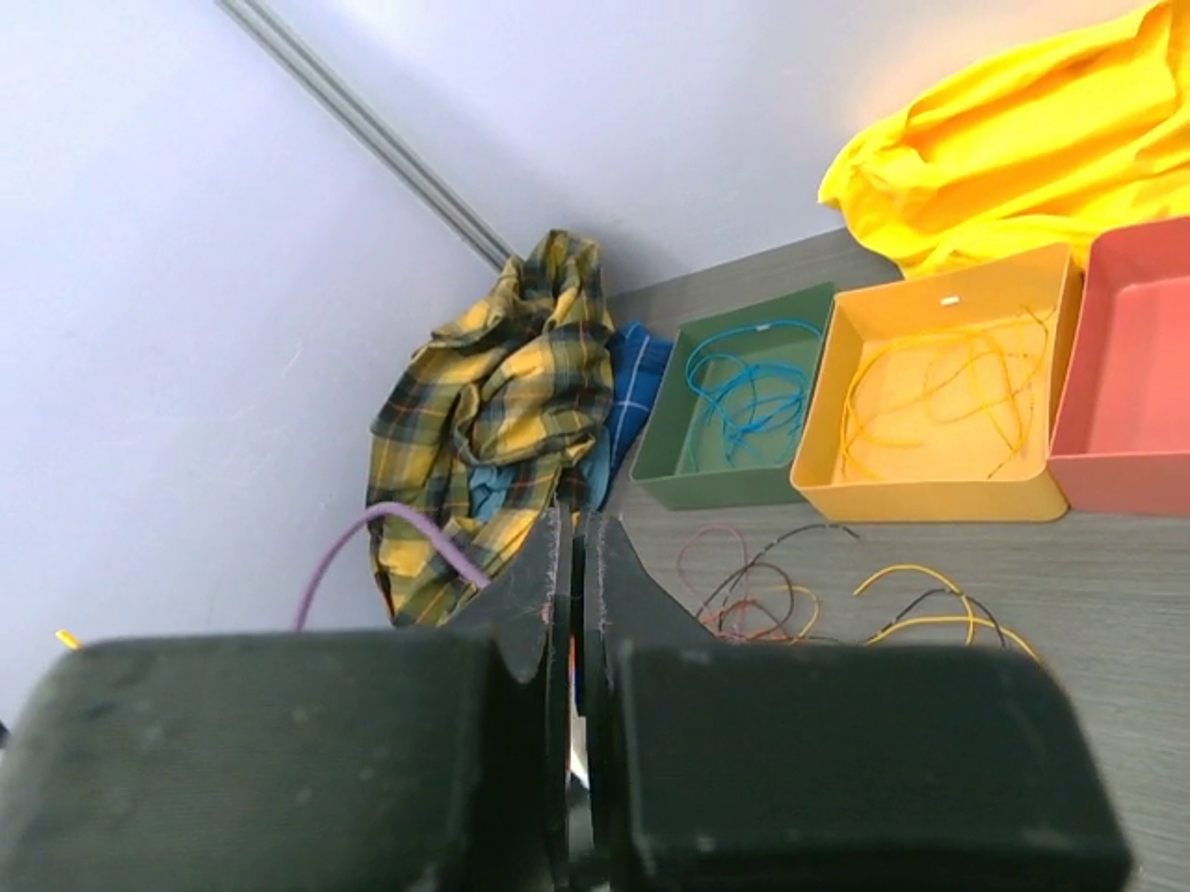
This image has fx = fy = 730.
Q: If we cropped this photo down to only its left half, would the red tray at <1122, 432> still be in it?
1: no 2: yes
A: 1
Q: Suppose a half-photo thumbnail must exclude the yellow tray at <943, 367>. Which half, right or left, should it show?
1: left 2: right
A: 1
